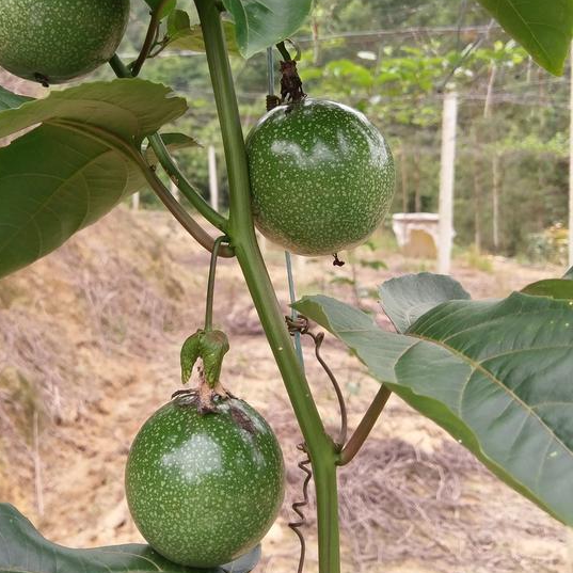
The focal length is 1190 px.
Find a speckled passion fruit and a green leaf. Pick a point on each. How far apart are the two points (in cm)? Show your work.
Speckled passion fruit: pixel (204, 479), depth: about 44.6 cm
Green leaf: pixel (33, 202), depth: about 51.3 cm
Difference in the image plane: about 12.9 cm
Depth difference = 51.3 - 44.6 = 6.7 cm
Total distance = sqrt(difference in the image plane^2 + depth difference^2) = sqrt(12.9^2 + 6.7^2) = 14.5 cm
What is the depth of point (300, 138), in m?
0.465
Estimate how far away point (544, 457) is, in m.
0.371
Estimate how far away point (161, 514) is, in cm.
45.0
